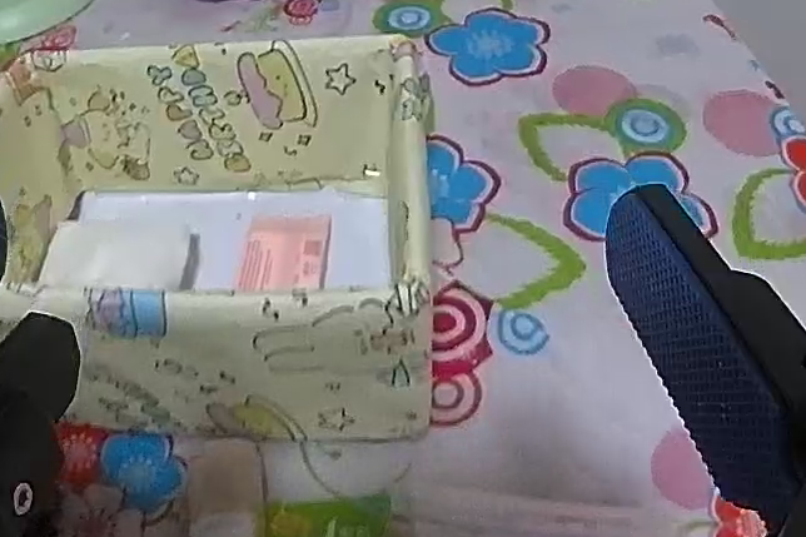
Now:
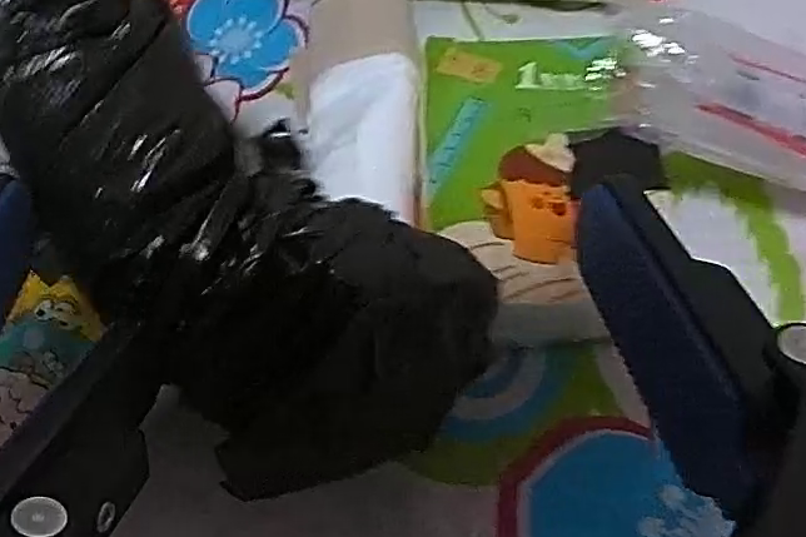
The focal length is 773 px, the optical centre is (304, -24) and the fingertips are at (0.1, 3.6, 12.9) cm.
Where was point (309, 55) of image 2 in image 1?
[189, 497]
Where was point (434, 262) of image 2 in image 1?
out of view
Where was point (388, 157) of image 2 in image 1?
out of view
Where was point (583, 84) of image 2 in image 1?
[371, 534]
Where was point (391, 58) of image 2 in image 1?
[241, 515]
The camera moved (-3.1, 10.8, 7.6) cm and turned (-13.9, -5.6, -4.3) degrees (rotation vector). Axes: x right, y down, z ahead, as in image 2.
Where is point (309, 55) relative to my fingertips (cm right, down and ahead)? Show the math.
Same point in image 1: (189, 497)
Lens distortion: too large to triangulate
Estimated depth ≈ 19.9 cm
Right of the camera = (x - centre x) · depth / focal length = (309 - 304) · 19.9 / 773 = 0.1 cm
Down from the camera = (y - centre y) · depth / focal length = (55 - (-24)) · 19.9 / 773 = 2.0 cm
Offset = (right, down, depth) - fingertips = (0.1, 2.0, 19.9) - (0.1, 3.6, 12.9) = (0.0, -1.6, 7.0) cm
Would the fingertips close on that exact spot? no
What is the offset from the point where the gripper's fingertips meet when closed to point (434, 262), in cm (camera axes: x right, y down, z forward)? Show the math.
Same point in image 1: out of view, so can't triangulate
Estimated depth ≈ 11.9 cm
Right of the camera ≈ 2.1 cm
Down from the camera ≈ 4.7 cm
Offset = (right, down, depth) - fingertips = (2.1, 4.7, 11.9) - (0.1, 3.6, 12.9) = (2.0, 1.1, -1.0) cm
Would the fingertips close on that exact spot? maybe
